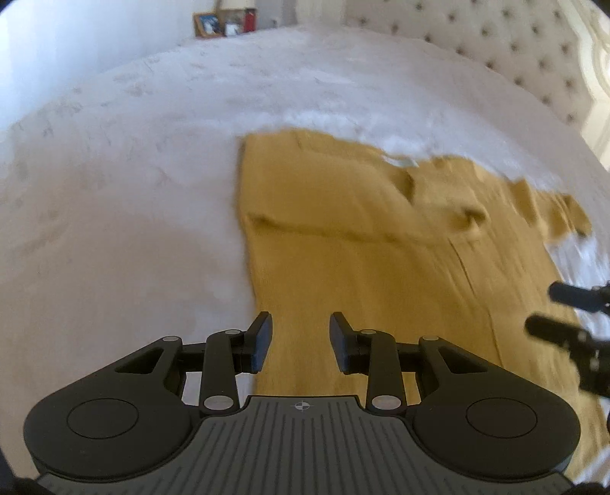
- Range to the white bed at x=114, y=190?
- I'd say 24.1cm.
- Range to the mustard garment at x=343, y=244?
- I'd say 23.1cm.
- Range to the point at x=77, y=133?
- I'd say 28.8cm.
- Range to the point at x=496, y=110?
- I'd say 61.8cm.
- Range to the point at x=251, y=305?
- I'd say 18.6cm.
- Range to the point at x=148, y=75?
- I'd say 41.9cm.
